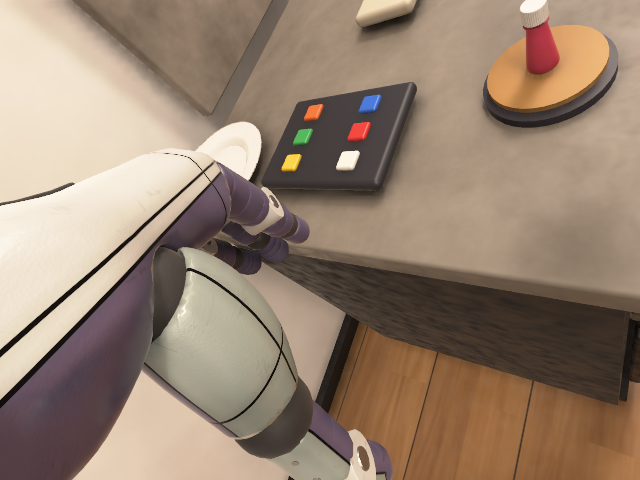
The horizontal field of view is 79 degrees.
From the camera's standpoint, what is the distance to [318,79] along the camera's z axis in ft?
2.192

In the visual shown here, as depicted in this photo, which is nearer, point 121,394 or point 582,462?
point 121,394

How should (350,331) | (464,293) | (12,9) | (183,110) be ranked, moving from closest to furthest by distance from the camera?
1. (464,293)
2. (12,9)
3. (183,110)
4. (350,331)

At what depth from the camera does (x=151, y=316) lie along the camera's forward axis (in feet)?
0.235

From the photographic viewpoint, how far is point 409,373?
4.213 ft

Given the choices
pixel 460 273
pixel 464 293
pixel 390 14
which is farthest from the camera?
pixel 390 14

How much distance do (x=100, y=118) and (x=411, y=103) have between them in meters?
0.604

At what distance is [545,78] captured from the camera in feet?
1.283

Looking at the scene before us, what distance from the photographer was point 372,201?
47.6 centimetres

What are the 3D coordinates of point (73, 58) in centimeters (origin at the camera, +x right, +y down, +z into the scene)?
(-45.0, -33.2, 70.6)

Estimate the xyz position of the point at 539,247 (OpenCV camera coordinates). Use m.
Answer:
(0.196, 0.007, 0.344)

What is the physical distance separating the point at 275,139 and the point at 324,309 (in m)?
0.812

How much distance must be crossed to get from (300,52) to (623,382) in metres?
1.068

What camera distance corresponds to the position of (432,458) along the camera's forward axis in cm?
113.7

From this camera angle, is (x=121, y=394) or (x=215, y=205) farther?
(x=215, y=205)

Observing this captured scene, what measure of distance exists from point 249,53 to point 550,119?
0.827 metres

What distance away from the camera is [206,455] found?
1.024m

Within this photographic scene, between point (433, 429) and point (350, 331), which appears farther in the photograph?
point (350, 331)

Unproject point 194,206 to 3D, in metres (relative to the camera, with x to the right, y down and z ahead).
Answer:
(-0.032, -0.009, 0.100)

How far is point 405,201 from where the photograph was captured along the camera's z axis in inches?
17.66

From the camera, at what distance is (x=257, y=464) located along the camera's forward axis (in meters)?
1.174

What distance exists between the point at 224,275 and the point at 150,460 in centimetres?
103.1

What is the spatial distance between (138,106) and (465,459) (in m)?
1.228
